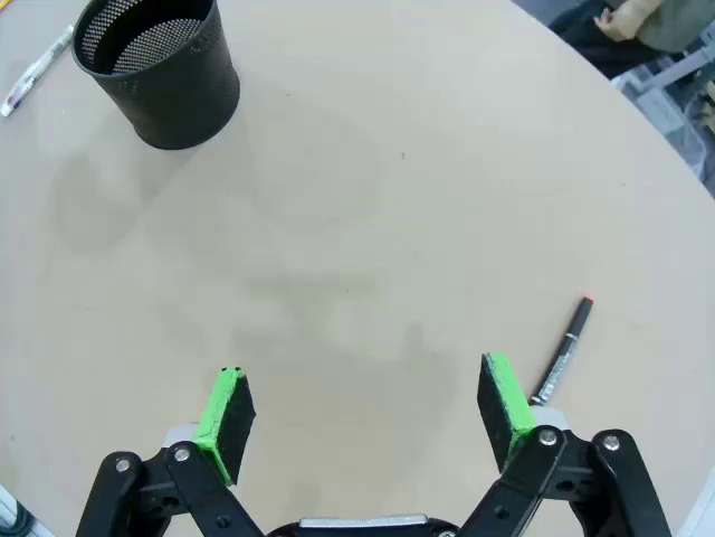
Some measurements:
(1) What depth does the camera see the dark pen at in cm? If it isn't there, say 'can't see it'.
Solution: 26 cm
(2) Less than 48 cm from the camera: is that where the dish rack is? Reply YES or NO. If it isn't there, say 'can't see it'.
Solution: can't see it
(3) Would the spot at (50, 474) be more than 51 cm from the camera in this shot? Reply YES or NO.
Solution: NO
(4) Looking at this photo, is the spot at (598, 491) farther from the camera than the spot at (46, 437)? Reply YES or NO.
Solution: NO
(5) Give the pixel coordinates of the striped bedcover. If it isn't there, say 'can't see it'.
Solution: can't see it
